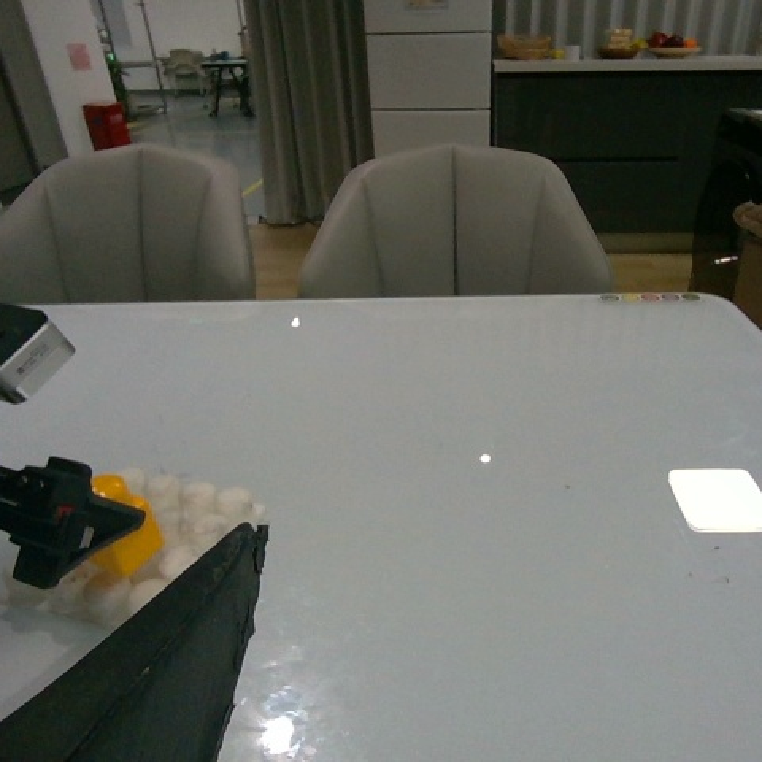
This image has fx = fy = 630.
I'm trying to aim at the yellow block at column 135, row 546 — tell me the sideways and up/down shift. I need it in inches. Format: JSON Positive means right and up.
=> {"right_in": -7.9, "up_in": -8.3}
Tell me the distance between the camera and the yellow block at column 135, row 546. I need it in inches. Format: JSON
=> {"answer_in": 15.3}
